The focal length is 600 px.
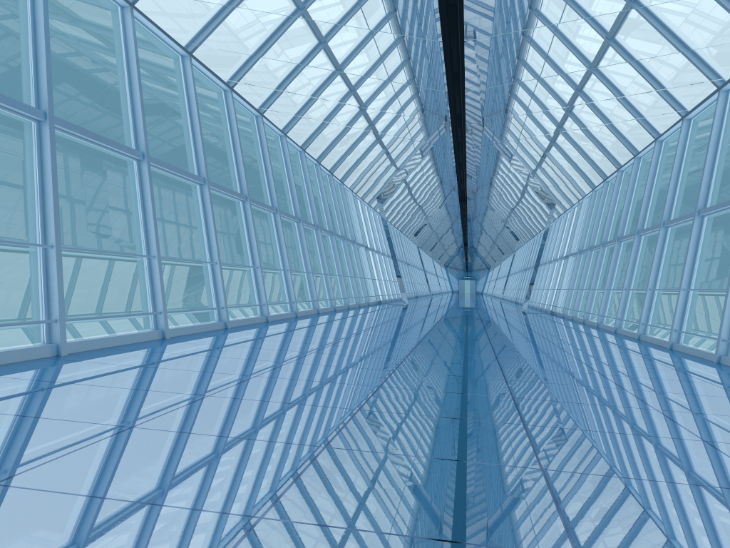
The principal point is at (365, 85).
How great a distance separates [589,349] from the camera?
8.87 m

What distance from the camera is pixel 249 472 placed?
2465 millimetres

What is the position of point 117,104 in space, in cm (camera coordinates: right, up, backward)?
(-1721, -131, -4206)

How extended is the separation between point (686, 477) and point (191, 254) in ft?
102

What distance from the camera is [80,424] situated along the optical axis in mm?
3068

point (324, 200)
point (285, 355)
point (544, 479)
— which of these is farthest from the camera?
point (324, 200)

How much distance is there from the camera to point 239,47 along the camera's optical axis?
9.58m

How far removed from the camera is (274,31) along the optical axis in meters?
8.39

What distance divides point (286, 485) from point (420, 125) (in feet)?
30.8

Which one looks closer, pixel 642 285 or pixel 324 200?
pixel 324 200

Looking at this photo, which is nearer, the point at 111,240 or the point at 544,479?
the point at 544,479

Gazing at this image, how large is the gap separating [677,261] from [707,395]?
21.8m

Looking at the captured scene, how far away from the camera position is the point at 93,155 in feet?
134

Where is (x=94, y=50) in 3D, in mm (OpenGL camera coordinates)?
(-20422, 2673, -45561)

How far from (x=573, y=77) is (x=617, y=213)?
23129mm

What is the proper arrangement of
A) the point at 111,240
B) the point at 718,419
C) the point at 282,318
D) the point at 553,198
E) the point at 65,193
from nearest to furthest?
the point at 718,419 < the point at 282,318 < the point at 553,198 < the point at 111,240 < the point at 65,193

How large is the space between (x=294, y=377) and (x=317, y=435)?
1906 millimetres

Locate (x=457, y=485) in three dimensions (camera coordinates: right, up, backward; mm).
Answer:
(374, -1620, -2448)

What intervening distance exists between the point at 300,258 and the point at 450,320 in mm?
14170

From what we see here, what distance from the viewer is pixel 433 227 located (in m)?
33.7

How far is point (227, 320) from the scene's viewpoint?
30.1ft

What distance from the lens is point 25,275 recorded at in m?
39.4

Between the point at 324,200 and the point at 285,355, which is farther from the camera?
the point at 324,200
